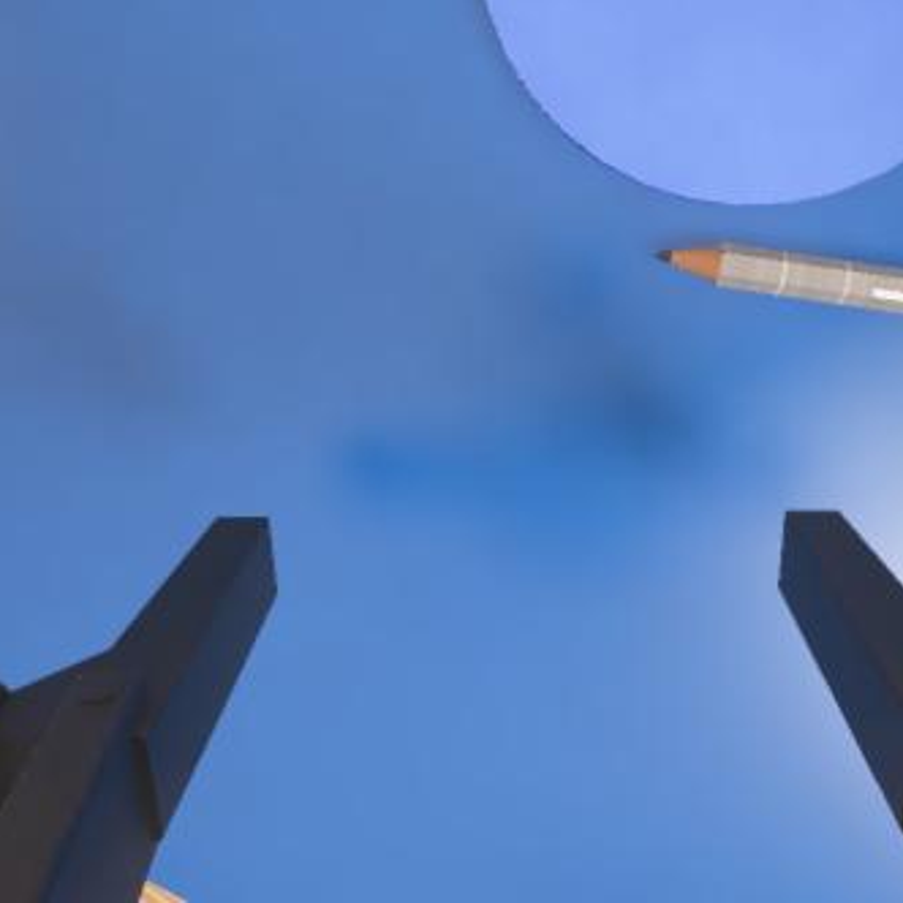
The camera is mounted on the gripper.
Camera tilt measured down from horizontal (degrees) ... 76 degrees
